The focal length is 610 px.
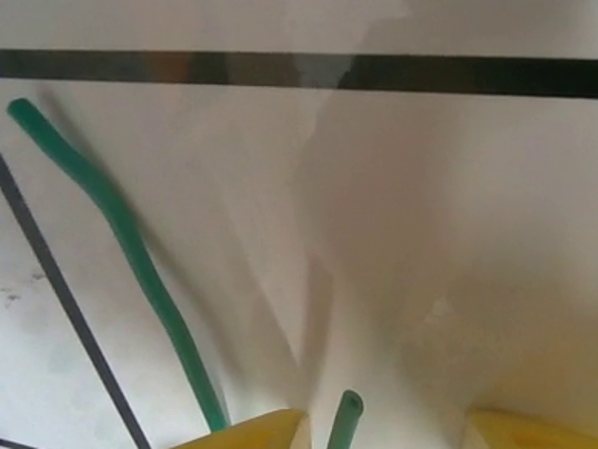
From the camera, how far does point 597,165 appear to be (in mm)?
57

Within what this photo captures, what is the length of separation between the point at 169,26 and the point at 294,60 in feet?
0.048

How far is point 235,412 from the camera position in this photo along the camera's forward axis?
110 millimetres

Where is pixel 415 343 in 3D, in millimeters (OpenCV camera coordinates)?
(16, 16, 81)

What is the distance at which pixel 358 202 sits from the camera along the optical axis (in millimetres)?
71

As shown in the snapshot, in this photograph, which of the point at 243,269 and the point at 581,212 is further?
the point at 243,269

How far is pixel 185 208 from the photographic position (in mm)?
84

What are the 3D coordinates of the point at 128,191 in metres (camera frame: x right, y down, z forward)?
(-0.023, -0.005, 0.086)

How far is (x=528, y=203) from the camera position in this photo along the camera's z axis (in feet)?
0.204

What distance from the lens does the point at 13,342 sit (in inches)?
4.96

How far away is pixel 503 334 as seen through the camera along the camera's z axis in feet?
0.244

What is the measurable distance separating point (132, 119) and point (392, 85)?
3.4 centimetres

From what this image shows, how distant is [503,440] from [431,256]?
0.026m

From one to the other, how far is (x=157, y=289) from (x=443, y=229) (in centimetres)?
4.6

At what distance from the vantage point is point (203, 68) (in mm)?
69

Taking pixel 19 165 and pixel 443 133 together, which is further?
pixel 19 165

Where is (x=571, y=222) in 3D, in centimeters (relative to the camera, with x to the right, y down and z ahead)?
(2.9, 0.0, 6.1)

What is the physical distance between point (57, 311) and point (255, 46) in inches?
2.75

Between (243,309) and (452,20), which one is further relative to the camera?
(243,309)

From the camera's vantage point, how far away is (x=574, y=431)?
3.06 inches
